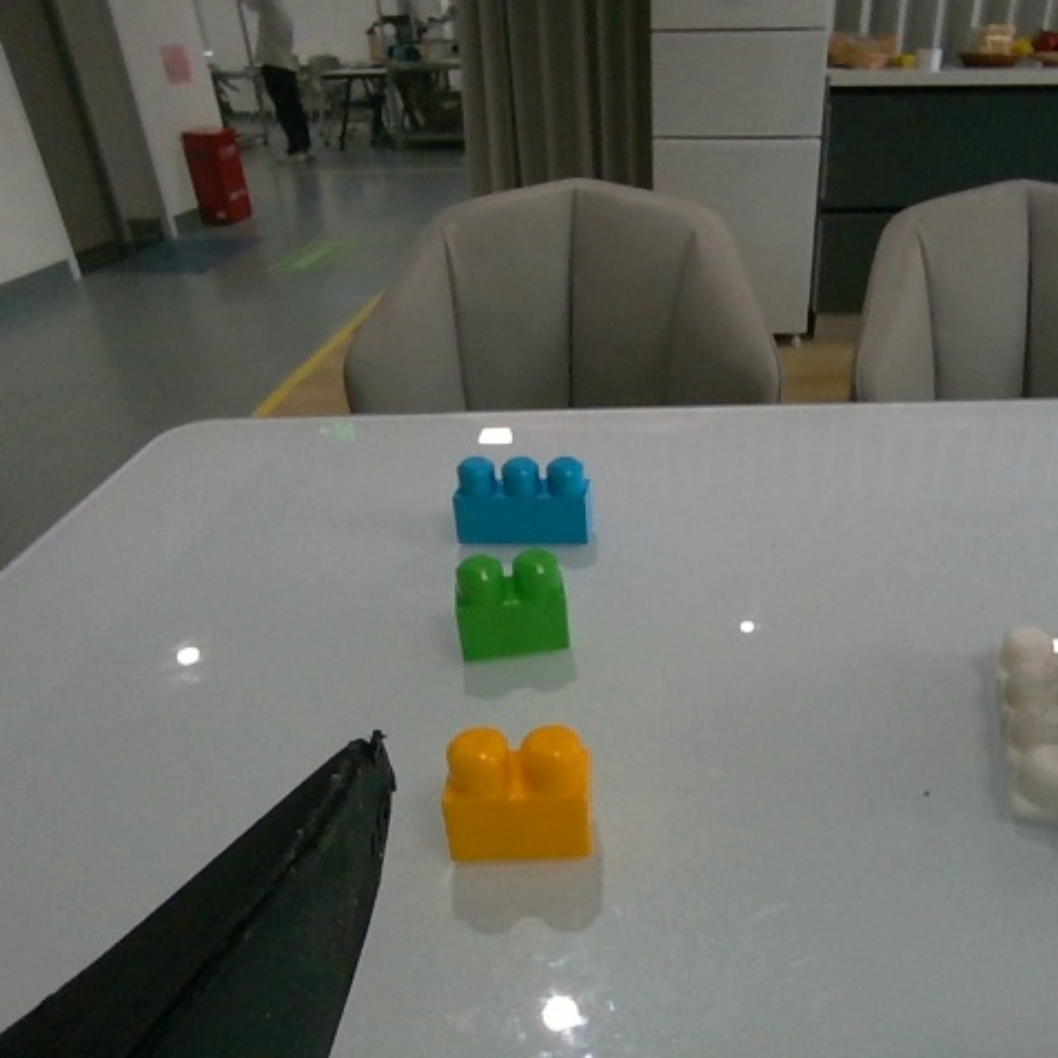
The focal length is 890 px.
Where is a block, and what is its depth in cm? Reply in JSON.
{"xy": [515, 804], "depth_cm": 37.8}
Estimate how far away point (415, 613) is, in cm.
57.4
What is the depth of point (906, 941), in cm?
36.3
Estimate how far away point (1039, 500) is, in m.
0.704
